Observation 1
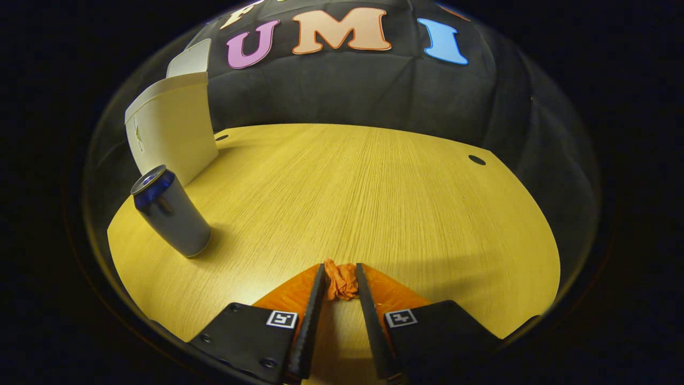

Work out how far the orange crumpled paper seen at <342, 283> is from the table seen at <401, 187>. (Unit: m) 0.192
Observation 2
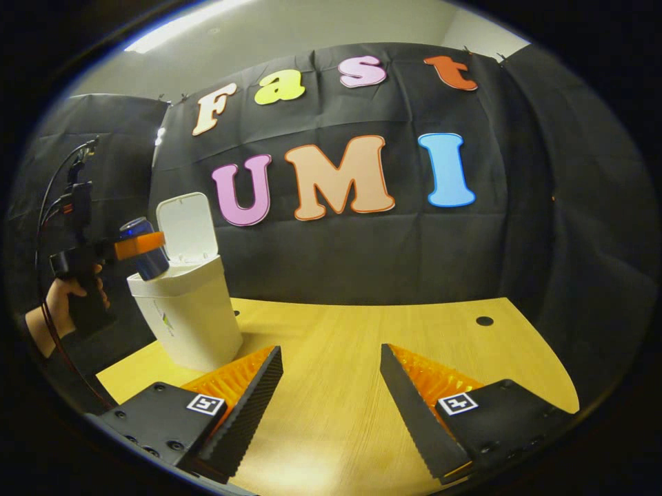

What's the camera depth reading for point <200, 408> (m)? 0.055
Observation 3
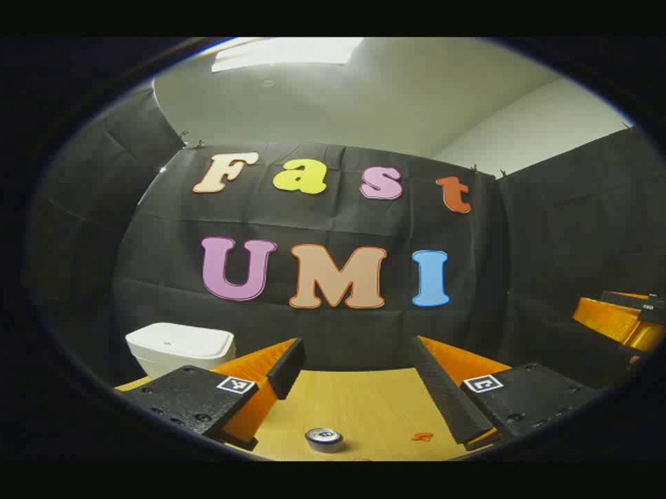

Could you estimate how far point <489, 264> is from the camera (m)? 0.692
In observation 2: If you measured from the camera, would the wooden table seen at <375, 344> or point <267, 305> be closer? wooden table seen at <375, 344>
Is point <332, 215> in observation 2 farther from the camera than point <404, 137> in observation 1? yes
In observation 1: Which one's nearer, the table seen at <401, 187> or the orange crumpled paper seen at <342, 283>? orange crumpled paper
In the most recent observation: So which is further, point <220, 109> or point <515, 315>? point <220, 109>
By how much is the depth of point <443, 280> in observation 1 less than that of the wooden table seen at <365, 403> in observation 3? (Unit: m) 0.351
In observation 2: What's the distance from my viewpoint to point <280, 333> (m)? 0.583
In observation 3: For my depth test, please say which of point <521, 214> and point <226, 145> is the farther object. point <226, 145>
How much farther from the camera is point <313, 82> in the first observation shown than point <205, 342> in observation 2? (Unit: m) 0.079
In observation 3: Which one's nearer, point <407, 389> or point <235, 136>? point <407, 389>
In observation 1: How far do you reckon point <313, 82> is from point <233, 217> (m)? 0.572
